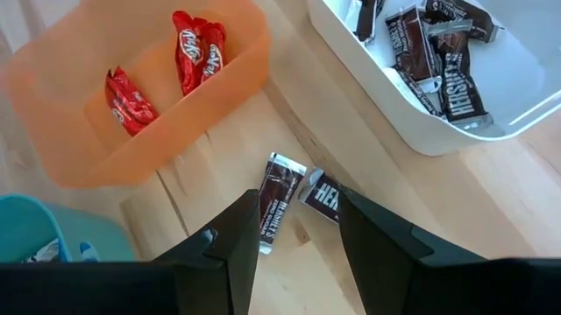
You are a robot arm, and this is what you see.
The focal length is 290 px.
[request] Tell me: right or left, which direction moves the gripper away from the red candy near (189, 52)?
1. left
2. right
[reply] 2
[request] As seen in this image, should the gripper go down or up to get clear of the red candy?
1. up
2. down
[reply] 2
[request] Seen in this image, does the gripper lie right or left of the orange tray near (114, 33)?
1. right
2. left
[reply] 1
[request] up or down in the image to move the gripper away from the orange tray near (114, 33)?
1. up
2. down
[reply] 2
